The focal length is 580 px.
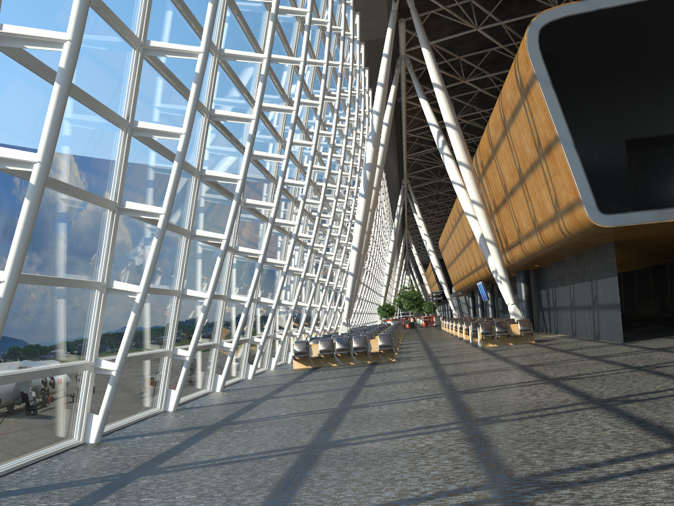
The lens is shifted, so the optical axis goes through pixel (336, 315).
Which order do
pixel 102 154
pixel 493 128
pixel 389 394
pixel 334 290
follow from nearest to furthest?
1. pixel 102 154
2. pixel 389 394
3. pixel 493 128
4. pixel 334 290

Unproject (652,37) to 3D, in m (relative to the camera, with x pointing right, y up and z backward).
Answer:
(8.62, 7.61, -15.85)

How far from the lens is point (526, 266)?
83.3ft

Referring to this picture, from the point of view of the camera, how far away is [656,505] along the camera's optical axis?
150 inches

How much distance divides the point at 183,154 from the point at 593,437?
615 centimetres

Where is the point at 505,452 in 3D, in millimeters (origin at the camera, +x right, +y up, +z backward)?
(1617, -1304, -5559)

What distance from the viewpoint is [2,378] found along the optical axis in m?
6.27

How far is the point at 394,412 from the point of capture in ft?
27.7

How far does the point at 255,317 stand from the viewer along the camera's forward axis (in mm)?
16524

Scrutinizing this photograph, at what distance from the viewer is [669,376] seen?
9.58 meters

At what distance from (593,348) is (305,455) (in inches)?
498

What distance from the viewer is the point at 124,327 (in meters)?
8.97

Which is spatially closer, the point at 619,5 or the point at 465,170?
the point at 619,5

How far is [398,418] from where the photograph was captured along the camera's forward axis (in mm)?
7889

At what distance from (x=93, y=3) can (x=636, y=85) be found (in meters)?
18.3

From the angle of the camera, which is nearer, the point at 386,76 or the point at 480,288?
the point at 386,76

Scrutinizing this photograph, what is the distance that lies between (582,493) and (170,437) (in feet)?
18.2

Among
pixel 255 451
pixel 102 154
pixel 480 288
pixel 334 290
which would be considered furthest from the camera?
pixel 480 288

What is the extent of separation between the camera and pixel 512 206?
20.8 metres

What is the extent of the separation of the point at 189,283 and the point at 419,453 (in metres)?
6.89

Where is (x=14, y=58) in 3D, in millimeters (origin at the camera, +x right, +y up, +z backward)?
(-3207, 2563, -5776)

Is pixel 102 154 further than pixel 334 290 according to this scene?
No

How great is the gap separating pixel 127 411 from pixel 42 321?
9.85 ft
